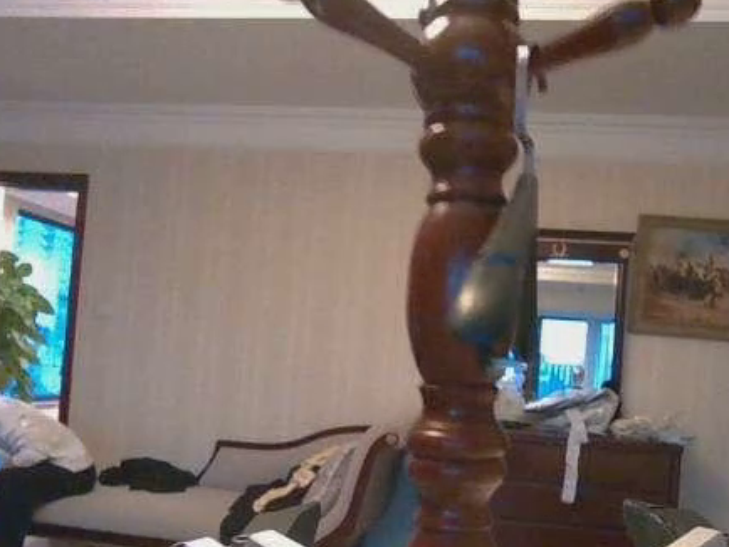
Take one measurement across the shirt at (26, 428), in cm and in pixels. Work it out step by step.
Actual size: about 28.4 cm
Endpoints: (26, 405), (26, 465)
Size in the image = 465 - 405 = 60 px
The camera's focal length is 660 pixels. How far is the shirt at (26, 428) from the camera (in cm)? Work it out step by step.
Distance = focal length * actual size / size in the image = 660 * 28.4 / 60 = 312.4 cm
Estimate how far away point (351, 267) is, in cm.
364.5
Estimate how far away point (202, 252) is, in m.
3.76
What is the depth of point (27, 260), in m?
4.14
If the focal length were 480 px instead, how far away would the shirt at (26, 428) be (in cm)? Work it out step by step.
Distance = focal length * actual size / size in the image = 480 * 28.4 / 60 = 227.2 cm
